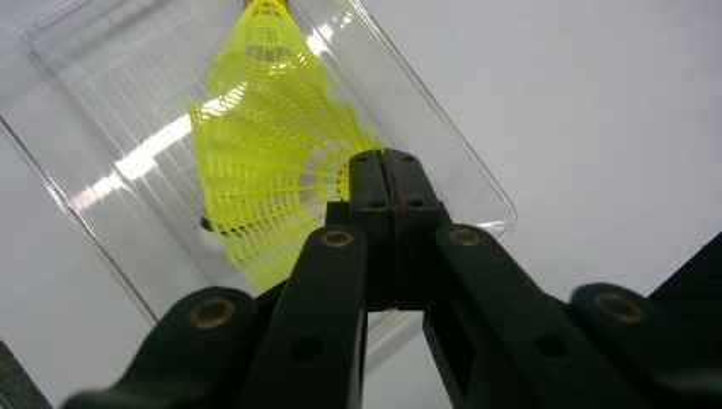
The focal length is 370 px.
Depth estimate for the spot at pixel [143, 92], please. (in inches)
8.9 inches
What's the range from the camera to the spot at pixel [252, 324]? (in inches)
2.4 inches
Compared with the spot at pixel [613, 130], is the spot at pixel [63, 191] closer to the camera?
yes
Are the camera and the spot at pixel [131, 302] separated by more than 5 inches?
yes
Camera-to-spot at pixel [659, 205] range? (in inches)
10.4 inches
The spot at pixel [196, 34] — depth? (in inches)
9.2 inches
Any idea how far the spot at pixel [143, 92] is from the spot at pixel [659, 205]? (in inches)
14.1 inches
